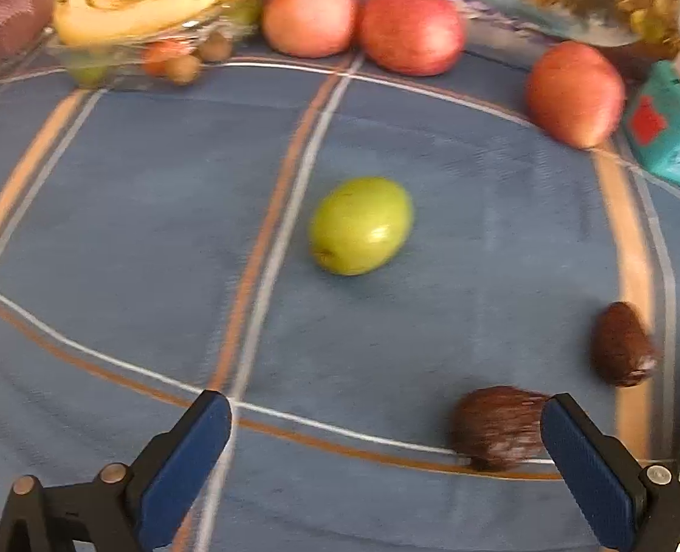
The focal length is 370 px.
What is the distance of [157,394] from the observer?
0.484ft

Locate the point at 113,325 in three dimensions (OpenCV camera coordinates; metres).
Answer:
(-0.113, 0.023, 0.160)

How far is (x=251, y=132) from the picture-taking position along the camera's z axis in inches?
8.29

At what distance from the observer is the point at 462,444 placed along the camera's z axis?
0.126 metres

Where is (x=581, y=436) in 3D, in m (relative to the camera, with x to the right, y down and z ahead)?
(0.059, 0.040, 0.072)

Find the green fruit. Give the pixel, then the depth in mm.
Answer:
(361, 226), 153 mm

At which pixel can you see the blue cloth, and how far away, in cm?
(133, 221), 18.4 cm

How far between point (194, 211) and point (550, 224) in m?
0.197

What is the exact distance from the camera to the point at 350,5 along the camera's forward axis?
0.722ft

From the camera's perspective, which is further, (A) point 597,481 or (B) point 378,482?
(B) point 378,482

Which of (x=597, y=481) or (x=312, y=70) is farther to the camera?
(x=312, y=70)

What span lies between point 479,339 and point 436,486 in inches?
2.76

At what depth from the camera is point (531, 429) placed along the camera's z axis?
122 millimetres

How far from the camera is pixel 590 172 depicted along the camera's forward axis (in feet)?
0.690

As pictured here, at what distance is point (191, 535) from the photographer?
0.122 meters

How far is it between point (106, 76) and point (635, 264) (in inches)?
16.09

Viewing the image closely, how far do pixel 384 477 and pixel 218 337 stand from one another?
0.093m

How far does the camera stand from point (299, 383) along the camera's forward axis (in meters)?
0.153

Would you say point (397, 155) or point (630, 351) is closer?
point (630, 351)
